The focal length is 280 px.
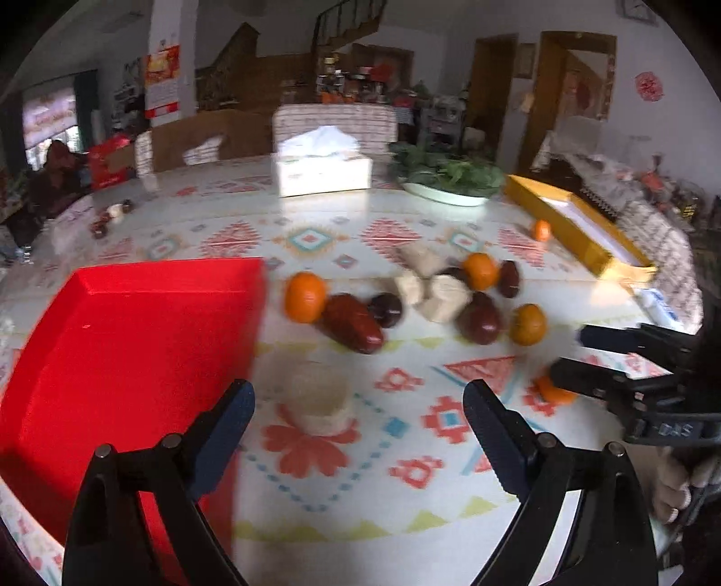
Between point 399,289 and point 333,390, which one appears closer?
point 333,390

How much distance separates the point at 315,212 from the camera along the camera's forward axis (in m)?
0.338

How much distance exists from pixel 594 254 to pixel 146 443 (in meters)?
0.533

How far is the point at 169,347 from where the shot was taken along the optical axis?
169 mm

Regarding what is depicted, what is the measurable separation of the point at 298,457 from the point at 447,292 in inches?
6.09

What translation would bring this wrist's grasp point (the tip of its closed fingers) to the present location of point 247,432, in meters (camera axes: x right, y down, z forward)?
(-0.064, 0.039, 0.007)

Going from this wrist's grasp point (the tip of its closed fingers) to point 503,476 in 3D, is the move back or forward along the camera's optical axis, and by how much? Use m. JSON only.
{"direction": "back", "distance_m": 0.062}

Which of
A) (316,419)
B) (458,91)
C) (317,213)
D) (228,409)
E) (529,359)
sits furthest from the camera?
(458,91)

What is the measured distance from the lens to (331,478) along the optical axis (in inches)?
4.89

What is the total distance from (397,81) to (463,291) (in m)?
3.217

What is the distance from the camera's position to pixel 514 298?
0.799ft

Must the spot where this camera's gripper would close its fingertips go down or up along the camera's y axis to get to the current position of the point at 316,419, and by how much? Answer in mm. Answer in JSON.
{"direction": "down", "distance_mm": 20}

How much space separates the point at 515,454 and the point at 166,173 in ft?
2.598

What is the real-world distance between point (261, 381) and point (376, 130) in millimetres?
902

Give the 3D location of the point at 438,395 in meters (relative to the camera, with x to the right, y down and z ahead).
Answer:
(0.050, 0.058, 0.166)

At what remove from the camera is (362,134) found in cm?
79.4

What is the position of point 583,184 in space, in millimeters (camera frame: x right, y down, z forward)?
(1287, -689, 1089)

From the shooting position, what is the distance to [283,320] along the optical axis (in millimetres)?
203

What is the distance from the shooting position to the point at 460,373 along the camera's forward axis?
17.9 cm

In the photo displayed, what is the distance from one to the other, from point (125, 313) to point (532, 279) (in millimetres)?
420

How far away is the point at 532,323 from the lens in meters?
0.180

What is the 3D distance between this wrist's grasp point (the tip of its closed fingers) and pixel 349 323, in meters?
0.049

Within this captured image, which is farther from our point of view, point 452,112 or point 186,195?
point 452,112

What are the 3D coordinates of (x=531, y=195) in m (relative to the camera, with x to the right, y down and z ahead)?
(0.322, -0.204, 0.420)

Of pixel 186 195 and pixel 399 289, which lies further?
pixel 186 195

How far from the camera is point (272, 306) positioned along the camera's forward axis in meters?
0.213

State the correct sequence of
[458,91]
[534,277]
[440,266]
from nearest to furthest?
1. [440,266]
2. [534,277]
3. [458,91]
